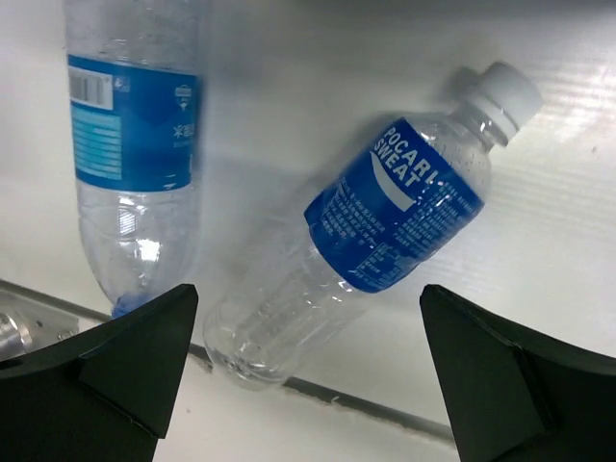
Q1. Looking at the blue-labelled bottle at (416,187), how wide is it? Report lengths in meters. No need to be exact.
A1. I'd say 0.06 m.

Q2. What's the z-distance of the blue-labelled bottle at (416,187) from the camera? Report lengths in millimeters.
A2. Looks like 160 mm.

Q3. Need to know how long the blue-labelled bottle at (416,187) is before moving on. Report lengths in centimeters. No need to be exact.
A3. About 28 cm.

